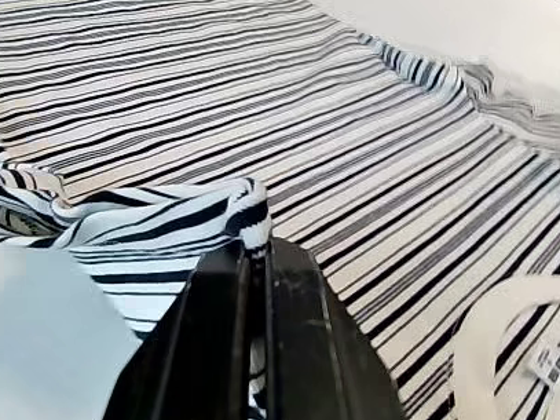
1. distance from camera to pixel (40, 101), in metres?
Depth: 0.234 m.
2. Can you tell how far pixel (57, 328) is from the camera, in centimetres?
About 15.3 cm.
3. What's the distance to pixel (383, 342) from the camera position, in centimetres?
Its depth is about 18.3 cm.
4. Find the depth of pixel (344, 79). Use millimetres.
Close to 330 mm.
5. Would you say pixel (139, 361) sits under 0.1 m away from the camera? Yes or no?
Yes.
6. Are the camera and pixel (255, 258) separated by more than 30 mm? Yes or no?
Yes.
